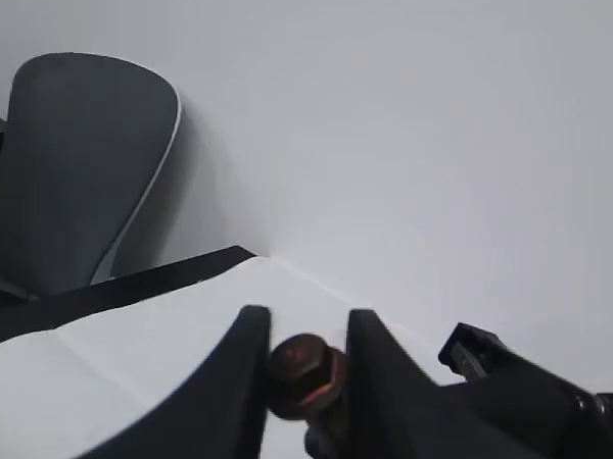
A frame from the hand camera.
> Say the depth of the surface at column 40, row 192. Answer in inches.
about 38.9in
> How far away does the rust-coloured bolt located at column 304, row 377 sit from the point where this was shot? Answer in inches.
about 4.2in
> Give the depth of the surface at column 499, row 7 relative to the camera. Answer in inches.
about 23.4in
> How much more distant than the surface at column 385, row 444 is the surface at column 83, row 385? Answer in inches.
about 16.8in
